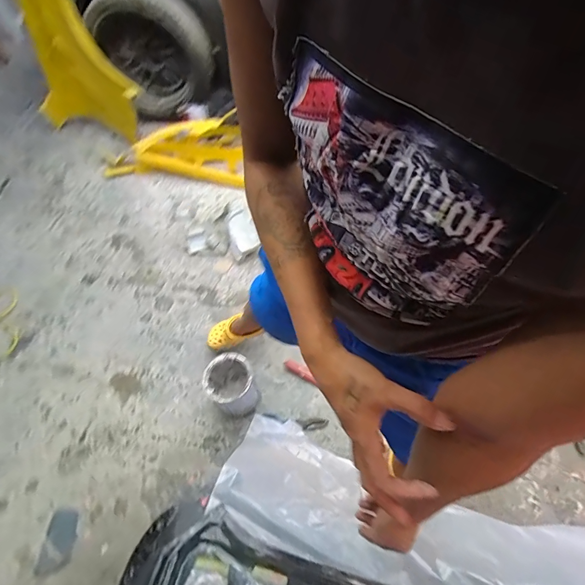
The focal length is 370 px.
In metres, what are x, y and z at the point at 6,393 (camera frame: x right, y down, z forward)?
(-1.060, 0.374, 1.354)

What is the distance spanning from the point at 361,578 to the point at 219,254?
131.3 cm

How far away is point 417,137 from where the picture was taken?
0.196 meters

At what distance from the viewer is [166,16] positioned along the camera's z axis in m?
2.025

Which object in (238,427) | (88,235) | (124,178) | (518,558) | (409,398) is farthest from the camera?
(124,178)

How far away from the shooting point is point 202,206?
1899mm

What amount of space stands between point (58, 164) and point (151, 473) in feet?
5.536

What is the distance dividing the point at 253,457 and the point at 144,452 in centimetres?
42.7

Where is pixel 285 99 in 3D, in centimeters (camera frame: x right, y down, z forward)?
(-0.5, -12.7, 24.0)

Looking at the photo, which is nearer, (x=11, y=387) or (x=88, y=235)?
(x=11, y=387)

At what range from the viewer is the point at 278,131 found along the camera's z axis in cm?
38.3

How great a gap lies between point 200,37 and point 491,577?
2.565 metres

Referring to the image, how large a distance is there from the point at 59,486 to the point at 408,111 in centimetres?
149.7

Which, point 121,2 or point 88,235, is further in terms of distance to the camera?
point 121,2

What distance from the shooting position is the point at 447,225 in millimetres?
196

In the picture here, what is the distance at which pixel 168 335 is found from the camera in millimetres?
1492

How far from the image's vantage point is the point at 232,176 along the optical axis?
200.2 cm

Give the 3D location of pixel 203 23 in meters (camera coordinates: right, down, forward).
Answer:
(-0.477, -1.440, 1.956)

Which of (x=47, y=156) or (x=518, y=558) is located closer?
(x=518, y=558)

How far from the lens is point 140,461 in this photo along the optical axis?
124.5 centimetres

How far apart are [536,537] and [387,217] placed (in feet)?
3.836

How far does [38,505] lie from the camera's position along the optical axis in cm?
116.6

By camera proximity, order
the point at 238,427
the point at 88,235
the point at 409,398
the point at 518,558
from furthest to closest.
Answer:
1. the point at 88,235
2. the point at 238,427
3. the point at 518,558
4. the point at 409,398
